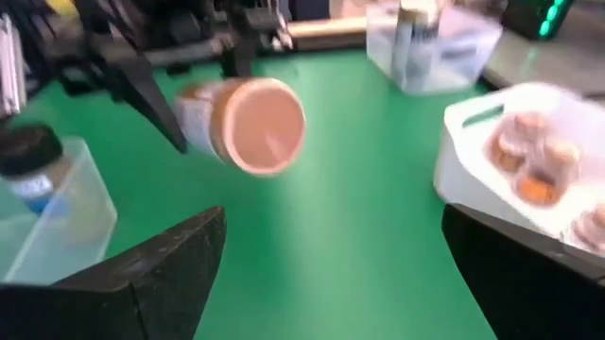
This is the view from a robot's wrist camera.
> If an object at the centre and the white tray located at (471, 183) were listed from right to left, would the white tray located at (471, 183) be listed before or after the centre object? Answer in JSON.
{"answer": "before"}
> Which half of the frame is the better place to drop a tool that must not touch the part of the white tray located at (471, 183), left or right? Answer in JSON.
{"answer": "left"}
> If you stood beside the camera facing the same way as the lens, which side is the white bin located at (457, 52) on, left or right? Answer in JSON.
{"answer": "right"}
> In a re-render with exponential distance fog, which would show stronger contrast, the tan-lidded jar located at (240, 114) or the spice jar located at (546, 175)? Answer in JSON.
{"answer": "the tan-lidded jar"}
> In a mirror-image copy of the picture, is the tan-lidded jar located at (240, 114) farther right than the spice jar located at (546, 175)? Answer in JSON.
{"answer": "yes"}
